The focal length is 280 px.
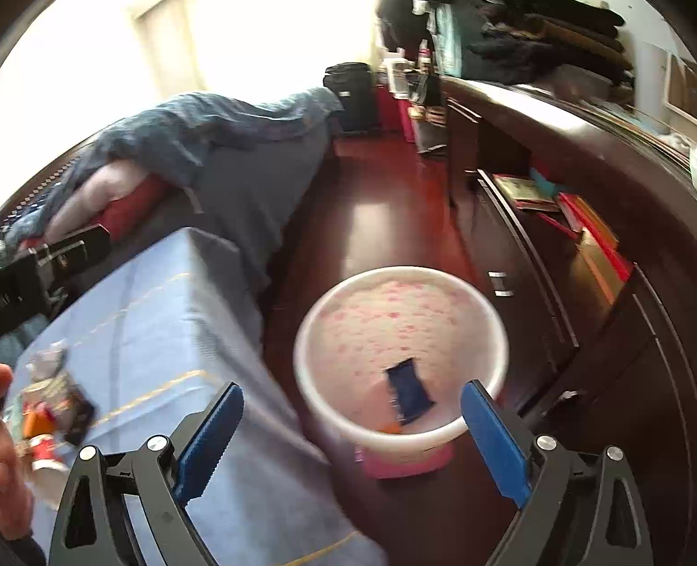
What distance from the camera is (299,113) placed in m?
1.09

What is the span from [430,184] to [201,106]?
125.0 centimetres

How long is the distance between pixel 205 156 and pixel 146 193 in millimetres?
172

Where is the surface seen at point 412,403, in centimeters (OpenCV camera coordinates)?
(10.4, 19.4, 41.6)

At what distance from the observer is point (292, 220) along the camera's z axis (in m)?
1.37

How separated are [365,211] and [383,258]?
378 millimetres

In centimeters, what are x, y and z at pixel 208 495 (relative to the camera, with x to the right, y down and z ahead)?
(-8.6, 12.6, 11.8)

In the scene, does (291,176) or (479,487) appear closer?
(479,487)

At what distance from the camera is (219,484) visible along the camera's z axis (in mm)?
124

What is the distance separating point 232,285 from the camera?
56.4cm

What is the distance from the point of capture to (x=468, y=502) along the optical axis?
0.42 meters

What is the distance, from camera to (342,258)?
108.7 cm

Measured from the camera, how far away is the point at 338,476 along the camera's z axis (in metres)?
0.52

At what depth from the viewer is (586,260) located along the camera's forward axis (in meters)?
0.39

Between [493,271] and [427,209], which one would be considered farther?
[427,209]

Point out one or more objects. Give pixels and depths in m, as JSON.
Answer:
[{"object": "pink-speckled bin", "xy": [400, 283], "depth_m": 0.360}, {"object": "blue-covered counter", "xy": [170, 320], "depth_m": 0.240}, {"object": "blue packet", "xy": [408, 391], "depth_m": 0.428}]

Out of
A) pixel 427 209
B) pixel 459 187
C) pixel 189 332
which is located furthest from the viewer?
pixel 427 209

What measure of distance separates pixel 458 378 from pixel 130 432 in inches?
16.53
